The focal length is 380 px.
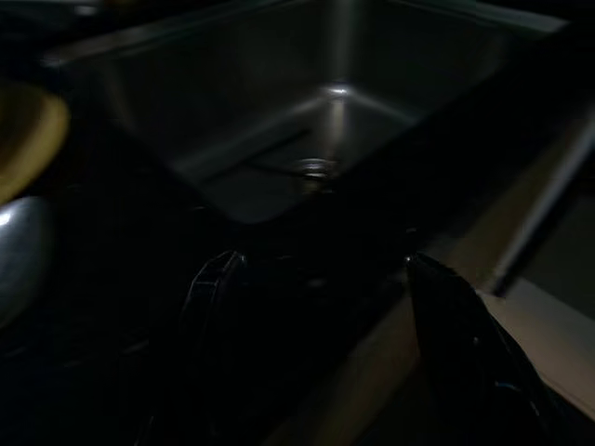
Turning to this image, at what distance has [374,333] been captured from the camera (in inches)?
4.67

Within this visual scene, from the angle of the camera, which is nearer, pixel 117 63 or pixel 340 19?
pixel 117 63

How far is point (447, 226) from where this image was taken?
186 mm

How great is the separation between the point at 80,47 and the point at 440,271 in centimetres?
50.5

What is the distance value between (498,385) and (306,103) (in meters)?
0.702

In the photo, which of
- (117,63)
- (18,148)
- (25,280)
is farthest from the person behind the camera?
(117,63)

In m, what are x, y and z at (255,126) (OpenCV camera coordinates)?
(-0.078, -0.162, 0.667)

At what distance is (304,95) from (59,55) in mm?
405

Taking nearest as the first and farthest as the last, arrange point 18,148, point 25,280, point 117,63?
1. point 25,280
2. point 18,148
3. point 117,63

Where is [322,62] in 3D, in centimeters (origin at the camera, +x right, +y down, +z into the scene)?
(4.2, -28.9, 70.0)

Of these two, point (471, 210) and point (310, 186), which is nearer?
point (471, 210)

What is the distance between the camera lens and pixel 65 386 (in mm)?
105

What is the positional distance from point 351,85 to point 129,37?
40.0 centimetres

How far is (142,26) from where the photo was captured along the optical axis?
488 mm

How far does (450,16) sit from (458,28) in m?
0.023

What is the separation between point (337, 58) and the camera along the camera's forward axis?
2.298 feet

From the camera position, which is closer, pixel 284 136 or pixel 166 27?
pixel 166 27

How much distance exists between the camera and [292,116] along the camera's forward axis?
0.703m

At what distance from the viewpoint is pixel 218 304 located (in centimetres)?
8.0

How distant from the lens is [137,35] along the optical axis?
48.2cm

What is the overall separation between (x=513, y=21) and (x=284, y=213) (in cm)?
54.4

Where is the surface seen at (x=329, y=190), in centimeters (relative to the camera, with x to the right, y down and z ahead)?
(1.3, -1.2, 16.1)

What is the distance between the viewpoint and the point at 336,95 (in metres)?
0.732
